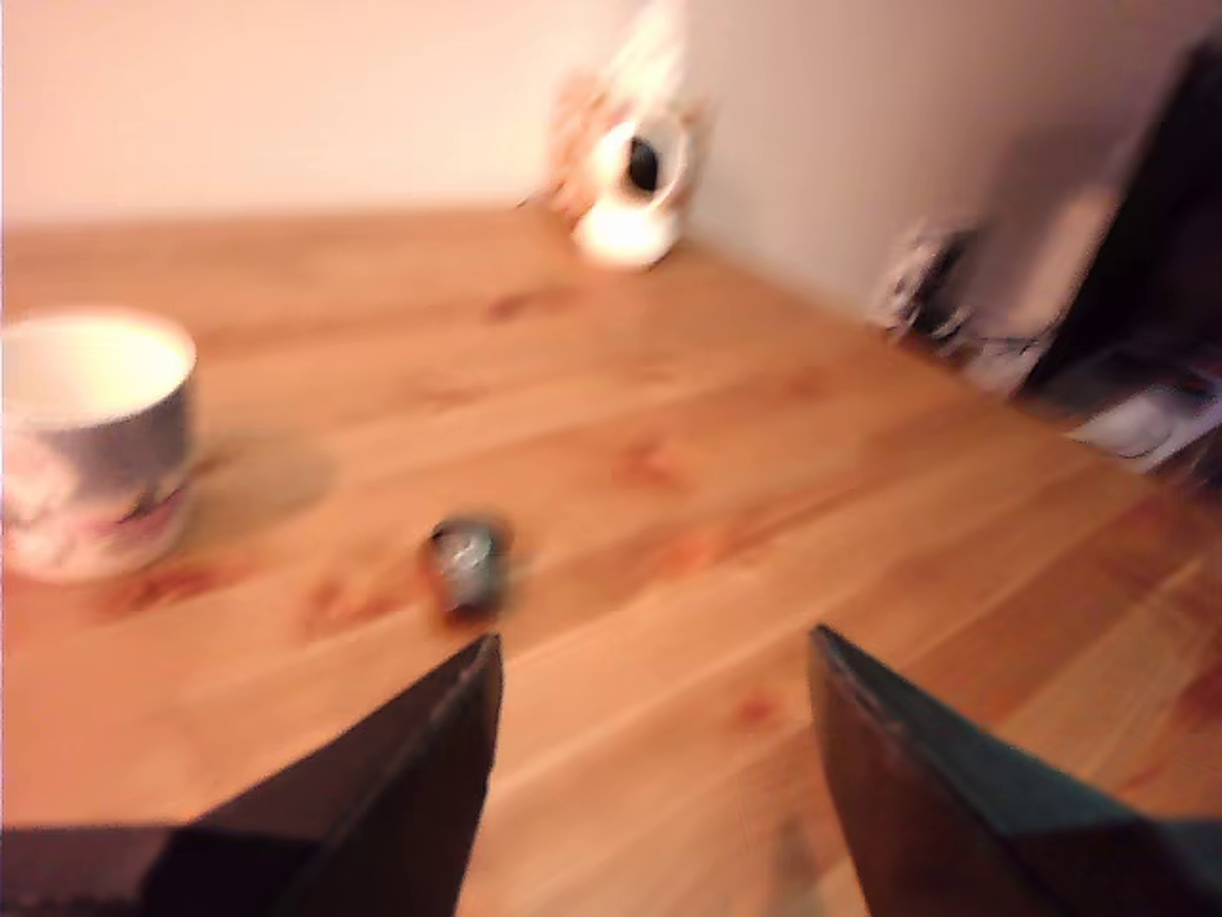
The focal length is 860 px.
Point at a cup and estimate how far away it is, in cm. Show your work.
Position in the image: (96, 381)
Edges: (97, 310), (101, 575)
Apparent size = √((101 - 97)² + (575 - 310)²) = 265 px
Real size ≈ 11.3 cm
Distance from the camera = focal length × real size / apparent size = 860 × 11.3 / 265 = 36.7 cm
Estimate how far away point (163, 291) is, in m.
0.567
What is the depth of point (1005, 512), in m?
0.545
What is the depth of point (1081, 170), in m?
1.646
